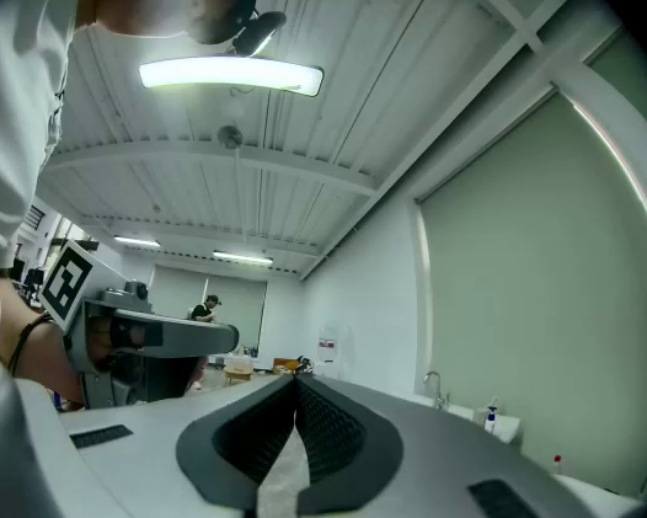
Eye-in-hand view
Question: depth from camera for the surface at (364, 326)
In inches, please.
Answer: Around 80.7 in

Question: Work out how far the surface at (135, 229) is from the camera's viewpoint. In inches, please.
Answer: Around 108.5 in

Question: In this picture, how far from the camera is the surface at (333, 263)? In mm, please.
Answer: Around 3476 mm

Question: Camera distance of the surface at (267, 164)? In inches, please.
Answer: Around 67.2 in

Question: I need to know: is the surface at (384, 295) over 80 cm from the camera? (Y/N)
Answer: Y

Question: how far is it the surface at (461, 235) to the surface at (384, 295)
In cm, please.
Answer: Around 91.6 cm

